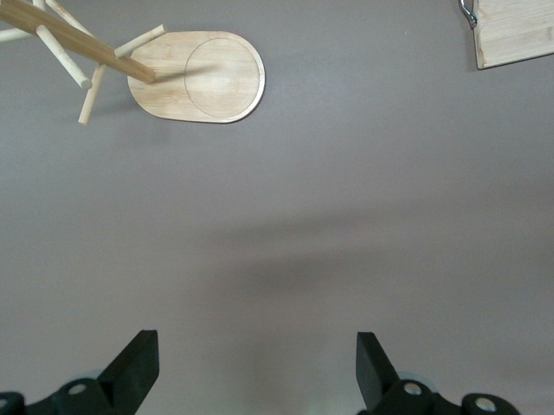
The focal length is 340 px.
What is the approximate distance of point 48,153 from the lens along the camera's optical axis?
1.864 feet

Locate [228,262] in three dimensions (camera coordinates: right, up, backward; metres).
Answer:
(-0.090, -0.090, -0.592)

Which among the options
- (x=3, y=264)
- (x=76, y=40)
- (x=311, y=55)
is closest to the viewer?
(x=76, y=40)

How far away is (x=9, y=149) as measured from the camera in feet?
1.868

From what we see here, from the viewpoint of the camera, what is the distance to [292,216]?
0.570 m

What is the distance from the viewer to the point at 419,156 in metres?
0.540

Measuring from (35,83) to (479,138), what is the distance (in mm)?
726

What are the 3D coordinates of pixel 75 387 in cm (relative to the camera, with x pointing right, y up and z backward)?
(-6.3, -5.5, -10.3)

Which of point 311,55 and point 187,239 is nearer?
point 311,55

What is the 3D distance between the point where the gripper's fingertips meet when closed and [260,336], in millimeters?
485

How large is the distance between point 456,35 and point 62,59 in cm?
52.0

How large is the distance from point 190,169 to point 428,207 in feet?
1.319

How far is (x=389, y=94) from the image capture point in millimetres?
524

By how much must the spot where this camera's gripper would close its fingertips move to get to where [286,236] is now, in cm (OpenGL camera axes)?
(2.3, 1.9, -41.4)

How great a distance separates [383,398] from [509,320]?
2.059 ft

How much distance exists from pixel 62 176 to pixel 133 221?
14.3cm

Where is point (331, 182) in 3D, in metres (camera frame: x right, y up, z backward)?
(0.085, 0.047, -0.556)

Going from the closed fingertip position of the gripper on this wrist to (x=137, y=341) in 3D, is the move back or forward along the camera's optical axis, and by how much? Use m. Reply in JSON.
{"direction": "back", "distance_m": 0.029}

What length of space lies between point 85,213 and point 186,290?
0.223 meters

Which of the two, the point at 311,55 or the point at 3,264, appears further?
the point at 3,264

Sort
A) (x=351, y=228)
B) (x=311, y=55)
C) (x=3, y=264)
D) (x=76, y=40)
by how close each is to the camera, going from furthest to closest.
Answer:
(x=3, y=264), (x=351, y=228), (x=311, y=55), (x=76, y=40)

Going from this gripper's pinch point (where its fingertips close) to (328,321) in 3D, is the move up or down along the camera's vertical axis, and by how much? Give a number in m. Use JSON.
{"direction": "down", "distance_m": 0.137}

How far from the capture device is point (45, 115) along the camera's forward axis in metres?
0.556

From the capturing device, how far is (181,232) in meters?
0.585

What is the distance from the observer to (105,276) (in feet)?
1.996

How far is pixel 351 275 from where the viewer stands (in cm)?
58.6

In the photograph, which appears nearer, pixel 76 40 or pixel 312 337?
pixel 76 40
